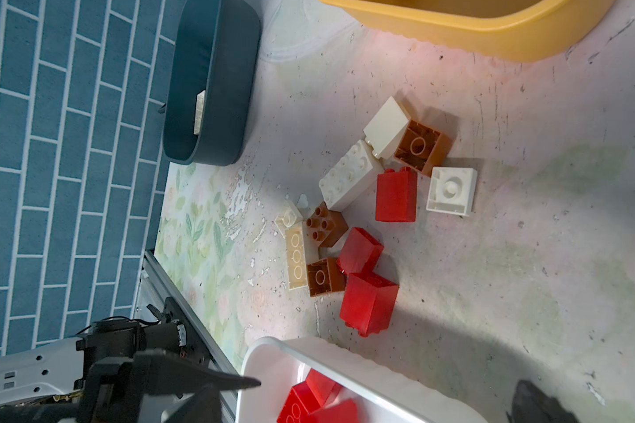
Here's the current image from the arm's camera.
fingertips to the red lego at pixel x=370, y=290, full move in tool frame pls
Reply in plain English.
Move 0.9 cm right, 6.5 cm down and 13.1 cm forward.
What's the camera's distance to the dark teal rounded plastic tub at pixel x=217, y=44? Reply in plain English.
Its depth is about 38.6 cm.
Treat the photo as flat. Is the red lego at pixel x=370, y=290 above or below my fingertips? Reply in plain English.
In the photo, the red lego at pixel x=370, y=290 is above the fingertips.
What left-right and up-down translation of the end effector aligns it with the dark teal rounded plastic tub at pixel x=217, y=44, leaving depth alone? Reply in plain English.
Adjust 18.4 cm left and 11.0 cm up.
